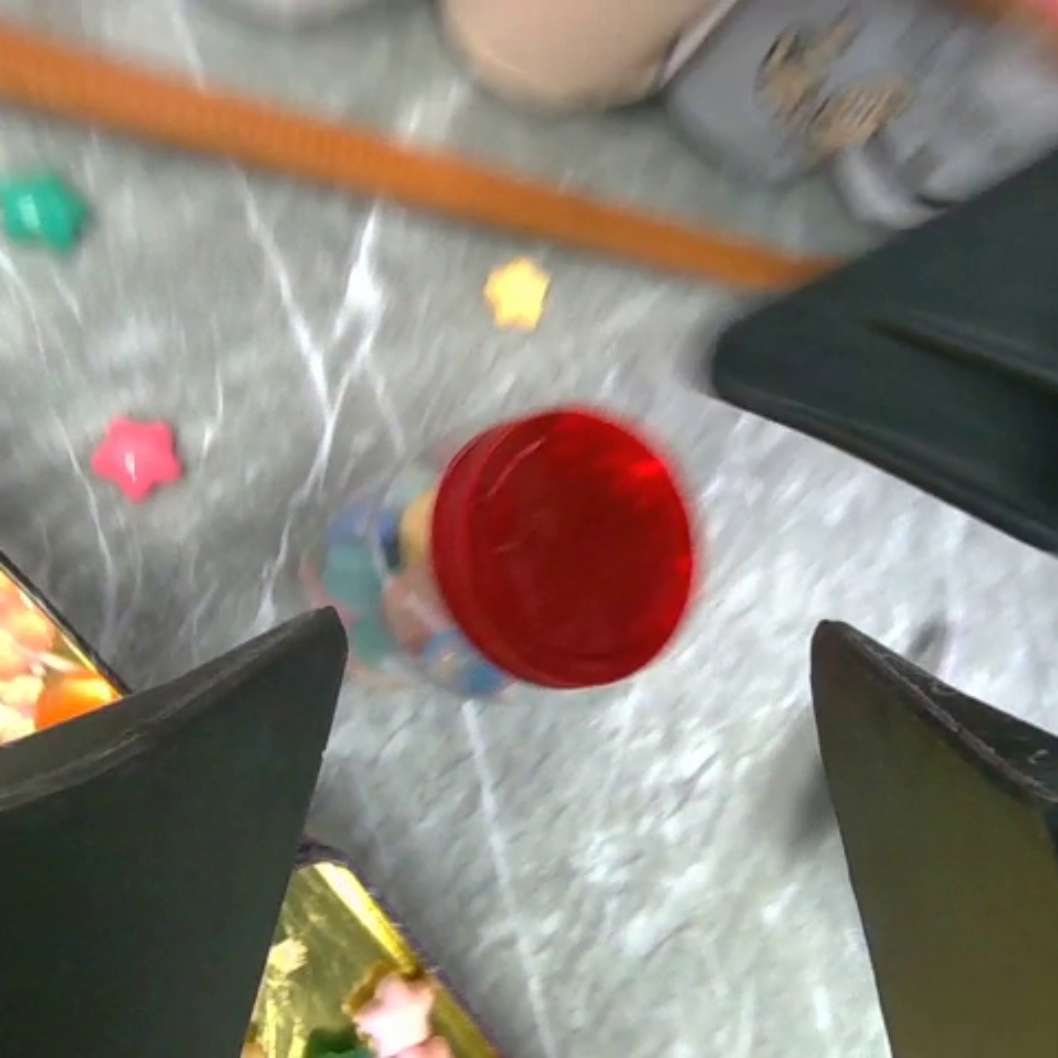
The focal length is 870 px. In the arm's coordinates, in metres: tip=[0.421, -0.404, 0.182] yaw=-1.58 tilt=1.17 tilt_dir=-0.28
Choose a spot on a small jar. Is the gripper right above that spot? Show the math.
Small jar: at (525, 552)
Spot straight below the gripper: (490, 648)
Gap right in the image ≈ 0.007 m
Gap up in the image ≈ 0.021 m
Image right, in the arm's axes = (cos(yaw), sin(yaw)) = (cos(-1.58), sin(-1.58)) = (-0.009, -1.000)
Image up, in the arm's axes = (-sin(yaw), cos(yaw)) = (1.000, -0.009)
Move = gap right × image right + gap up × image up = 0.007 × (-0.009, -1.000) + 0.021 × (1.000, -0.009) = (0.021, -0.007) m
Target = tip + move = (0.421, -0.404) + (0.021, -0.007) = (0.442, -0.411) m
Distance to move = √(0.021² + (-0.007)²) = 0.022 m
Lined up (within 0.02 m)? 0.022 ≥ 0.02, so no
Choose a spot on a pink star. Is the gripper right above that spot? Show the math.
Pink star: at (133, 457)
Spot straight below the gripper: (490, 648)
Gap right in the image ≈ -0.066 m
Gap up in the image ≈ 0.059 m
Image right, in the arm's axes = (cos(yaw), sin(yaw)) = (cos(-1.58), sin(-1.58)) = (-0.009, -1.000)
Image up, in the arm's axes = (-sin(yaw), cos(yaw)) = (1.000, -0.009)
Move = gap right × image right + gap up × image up = -0.066 × (-0.009, -1.000) + 0.059 × (1.000, -0.009) = (0.060, 0.065) m
Target = tip + move = (0.421, -0.404) + (0.060, 0.065) = (0.481, -0.339) m
Distance to move = √(0.060² + 0.065²) = 0.088 m
Lined up (within 0.02 m)? 0.088 ≥ 0.02, so no
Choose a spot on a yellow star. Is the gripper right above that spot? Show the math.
Yellow star: at (514, 292)
Spot straight below the gripper: (490, 648)
Gap right in the image ≈ 0.052 m
Gap up in the image ≈ 0.142 m
Image right, in the arm's axes = (cos(yaw), sin(yaw)) = (cos(-1.58), sin(-1.58)) = (-0.009, -1.000)
Image up, in the arm's axes = (-sin(yaw), cos(yaw)) = (1.000, -0.009)
Move = gap right × image right + gap up × image up = 0.052 × (-0.009, -1.000) + 0.142 × (1.000, -0.009) = (0.142, -0.053) m
Target = tip + move = (0.421, -0.404) + (0.142, -0.053) = (0.563, -0.457) m
Distance to move = √(0.142² + (-0.053)²) = 0.152 m
Lined up (within 0.02 m)? 0.152 ≥ 0.02, so no
